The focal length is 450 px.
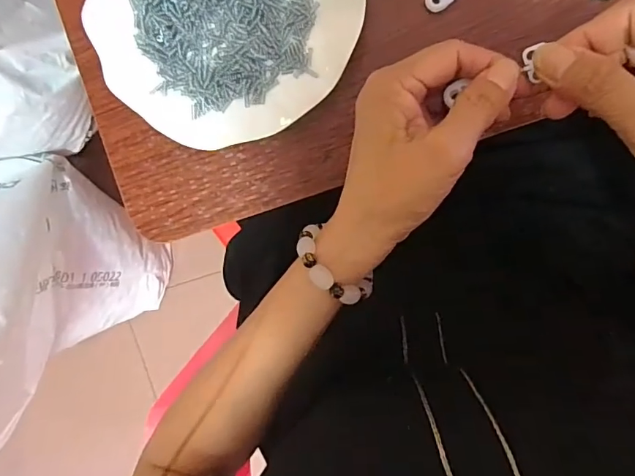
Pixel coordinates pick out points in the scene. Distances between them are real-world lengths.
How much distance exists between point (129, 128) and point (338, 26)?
0.171 meters

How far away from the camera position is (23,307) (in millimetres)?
559

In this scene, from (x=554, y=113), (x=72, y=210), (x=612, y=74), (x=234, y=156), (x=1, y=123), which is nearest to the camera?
(x=612, y=74)

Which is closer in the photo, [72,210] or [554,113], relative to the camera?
[554,113]

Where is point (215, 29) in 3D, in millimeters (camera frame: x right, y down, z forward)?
(-71, -146, 298)

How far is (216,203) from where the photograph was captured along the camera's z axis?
33.2cm

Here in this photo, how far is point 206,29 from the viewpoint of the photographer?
0.977 feet

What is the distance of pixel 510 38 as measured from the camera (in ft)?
0.922

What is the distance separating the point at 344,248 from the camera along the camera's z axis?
24.2 centimetres

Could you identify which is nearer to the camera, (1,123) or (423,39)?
(423,39)

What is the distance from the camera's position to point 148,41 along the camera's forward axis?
298 millimetres

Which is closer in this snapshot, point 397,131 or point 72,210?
point 397,131

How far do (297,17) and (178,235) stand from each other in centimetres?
17.9

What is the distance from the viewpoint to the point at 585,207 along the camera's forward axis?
1.273 feet

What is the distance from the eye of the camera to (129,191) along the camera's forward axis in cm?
33.5

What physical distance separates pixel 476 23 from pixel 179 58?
201 millimetres

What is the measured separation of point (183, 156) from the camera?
327 mm

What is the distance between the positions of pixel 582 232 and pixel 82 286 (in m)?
0.690

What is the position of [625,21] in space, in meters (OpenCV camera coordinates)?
(0.137, -0.097, 0.194)

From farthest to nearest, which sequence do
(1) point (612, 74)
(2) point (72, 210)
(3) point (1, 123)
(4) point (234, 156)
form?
(2) point (72, 210), (3) point (1, 123), (4) point (234, 156), (1) point (612, 74)

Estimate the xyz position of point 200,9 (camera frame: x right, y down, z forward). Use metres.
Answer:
(-0.080, -0.157, 0.292)

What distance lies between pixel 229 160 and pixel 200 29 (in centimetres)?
9.3

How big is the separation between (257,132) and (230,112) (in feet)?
0.087
